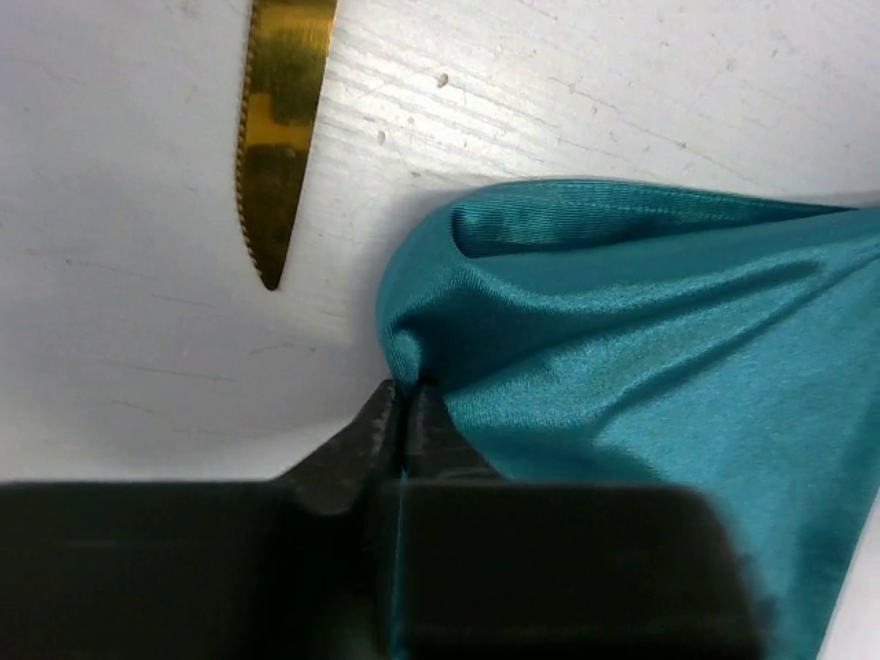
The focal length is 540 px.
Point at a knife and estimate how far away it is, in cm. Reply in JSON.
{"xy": [289, 41], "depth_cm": 10.9}
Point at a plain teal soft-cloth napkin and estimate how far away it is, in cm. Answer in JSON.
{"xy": [615, 330], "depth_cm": 16.0}
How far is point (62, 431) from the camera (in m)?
0.127
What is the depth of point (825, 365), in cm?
20.3
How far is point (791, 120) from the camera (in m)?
0.156
